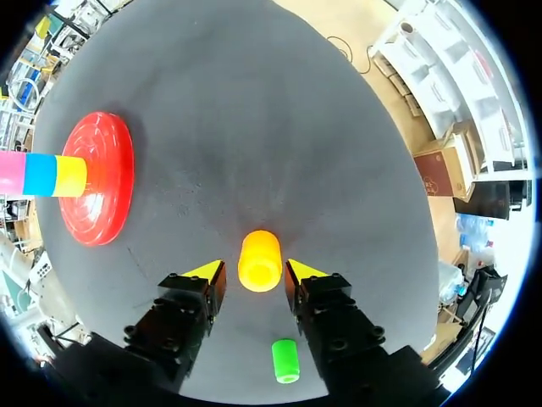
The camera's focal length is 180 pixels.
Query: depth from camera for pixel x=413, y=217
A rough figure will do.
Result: 148 millimetres
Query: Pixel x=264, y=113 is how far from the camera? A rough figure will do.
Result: 150 millimetres
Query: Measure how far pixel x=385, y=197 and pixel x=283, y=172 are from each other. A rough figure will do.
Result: 109 millimetres
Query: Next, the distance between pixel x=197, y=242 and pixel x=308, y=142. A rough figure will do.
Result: 136 millimetres
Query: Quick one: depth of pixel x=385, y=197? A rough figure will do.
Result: 149 millimetres
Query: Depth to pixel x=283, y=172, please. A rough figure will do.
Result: 152 millimetres
